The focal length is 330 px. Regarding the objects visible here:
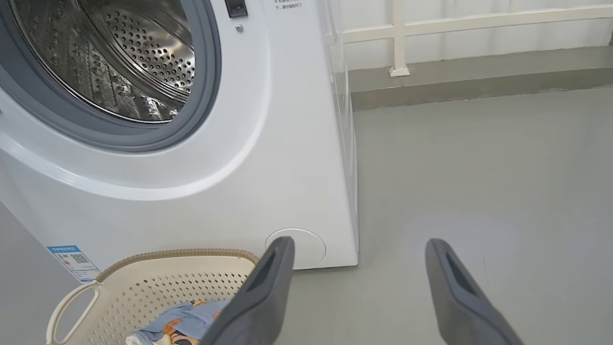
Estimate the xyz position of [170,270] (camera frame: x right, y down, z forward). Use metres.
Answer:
(-0.225, 0.164, 0.573)

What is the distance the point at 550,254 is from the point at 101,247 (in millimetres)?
807

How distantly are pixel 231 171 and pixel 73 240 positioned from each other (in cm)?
35.5

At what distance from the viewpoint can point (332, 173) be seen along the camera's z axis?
0.471 meters

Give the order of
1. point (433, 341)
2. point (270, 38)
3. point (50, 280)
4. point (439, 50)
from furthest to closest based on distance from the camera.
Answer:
point (439, 50)
point (50, 280)
point (433, 341)
point (270, 38)

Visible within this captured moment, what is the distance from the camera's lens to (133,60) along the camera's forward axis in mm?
728

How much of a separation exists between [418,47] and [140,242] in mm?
1061

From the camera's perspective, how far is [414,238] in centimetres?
63.9

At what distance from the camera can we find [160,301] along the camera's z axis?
1.964 feet

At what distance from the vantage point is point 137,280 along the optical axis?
575 mm

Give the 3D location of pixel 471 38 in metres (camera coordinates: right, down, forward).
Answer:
(0.578, -0.475, 1.131)

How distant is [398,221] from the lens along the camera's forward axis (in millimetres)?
689

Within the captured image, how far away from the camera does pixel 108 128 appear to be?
20.38 inches

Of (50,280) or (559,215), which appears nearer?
(559,215)

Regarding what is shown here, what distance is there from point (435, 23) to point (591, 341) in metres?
0.969

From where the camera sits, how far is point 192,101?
0.450 metres

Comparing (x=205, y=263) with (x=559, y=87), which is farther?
(x=559, y=87)
